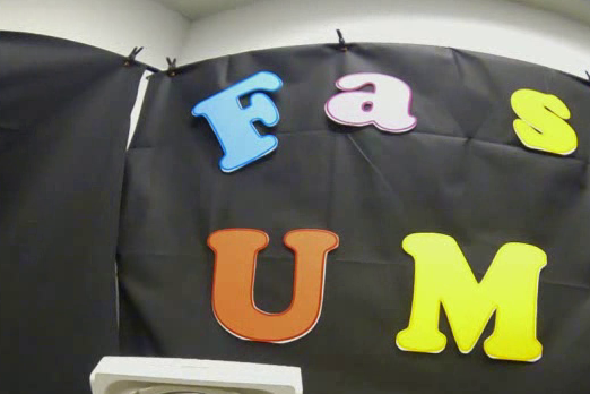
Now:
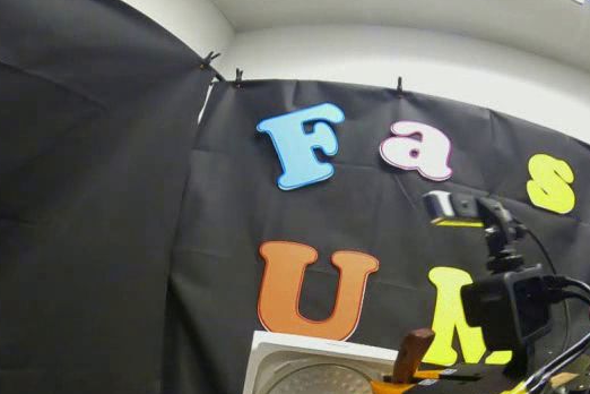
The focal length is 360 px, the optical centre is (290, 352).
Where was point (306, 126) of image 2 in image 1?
[243, 100]
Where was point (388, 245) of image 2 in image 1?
[349, 215]
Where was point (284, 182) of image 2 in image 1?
[226, 165]
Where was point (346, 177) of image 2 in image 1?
[293, 146]
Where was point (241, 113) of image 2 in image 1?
[177, 101]
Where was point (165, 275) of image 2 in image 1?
[115, 282]
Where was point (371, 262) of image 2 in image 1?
[330, 238]
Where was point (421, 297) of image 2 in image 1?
[395, 272]
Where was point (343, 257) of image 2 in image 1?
[297, 237]
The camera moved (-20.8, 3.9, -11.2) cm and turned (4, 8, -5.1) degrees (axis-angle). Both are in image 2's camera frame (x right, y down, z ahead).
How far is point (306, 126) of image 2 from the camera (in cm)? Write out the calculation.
Match in image 1: (243, 100)
Lens distortion: too large to triangulate
Depth: about 87.0 cm
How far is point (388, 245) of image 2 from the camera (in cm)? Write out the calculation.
Match in image 1: (349, 215)
Lens distortion: too large to triangulate
Depth: about 89.1 cm
